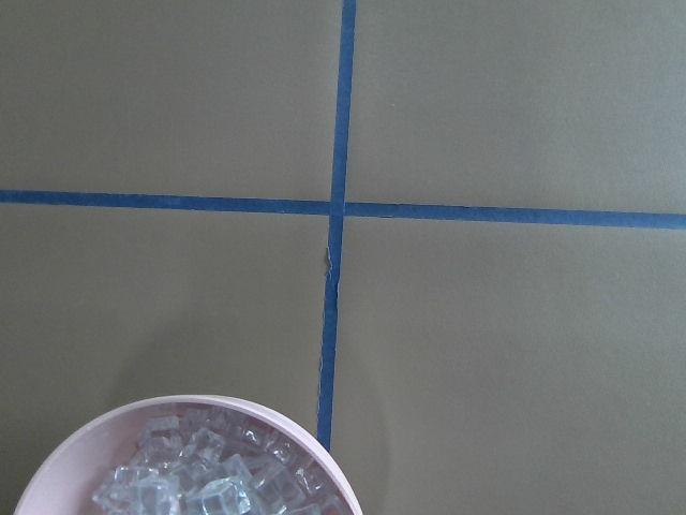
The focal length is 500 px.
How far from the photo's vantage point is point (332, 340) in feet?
1.148

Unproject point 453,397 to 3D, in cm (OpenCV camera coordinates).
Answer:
(7.5, 9.7, 34.0)

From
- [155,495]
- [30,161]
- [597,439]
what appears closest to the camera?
[155,495]

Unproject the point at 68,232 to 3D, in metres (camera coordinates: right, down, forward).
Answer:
(-0.208, -0.018, 0.373)

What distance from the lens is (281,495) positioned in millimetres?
279

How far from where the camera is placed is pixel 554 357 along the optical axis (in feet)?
1.104

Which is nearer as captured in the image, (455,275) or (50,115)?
(455,275)

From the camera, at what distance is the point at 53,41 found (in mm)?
385

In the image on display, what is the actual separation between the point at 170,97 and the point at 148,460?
25.5cm

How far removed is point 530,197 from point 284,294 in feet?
0.607

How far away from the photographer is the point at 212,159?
36.7cm

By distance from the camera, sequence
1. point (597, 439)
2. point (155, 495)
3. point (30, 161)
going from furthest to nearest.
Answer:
point (30, 161) → point (597, 439) → point (155, 495)

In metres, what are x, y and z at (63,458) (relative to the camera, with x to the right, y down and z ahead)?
(-0.152, 0.110, 0.268)

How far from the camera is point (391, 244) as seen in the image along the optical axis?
35.1 cm

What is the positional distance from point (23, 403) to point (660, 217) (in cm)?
47.6

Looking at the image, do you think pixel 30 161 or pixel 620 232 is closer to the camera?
pixel 620 232

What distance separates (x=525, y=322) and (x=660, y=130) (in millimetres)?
162

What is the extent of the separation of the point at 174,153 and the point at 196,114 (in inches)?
1.34

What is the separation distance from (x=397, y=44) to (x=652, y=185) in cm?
20.3

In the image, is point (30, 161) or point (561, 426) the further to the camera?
point (30, 161)

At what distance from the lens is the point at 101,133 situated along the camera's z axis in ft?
1.234

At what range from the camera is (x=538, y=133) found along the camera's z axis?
0.347 m

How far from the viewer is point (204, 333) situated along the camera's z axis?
359 millimetres
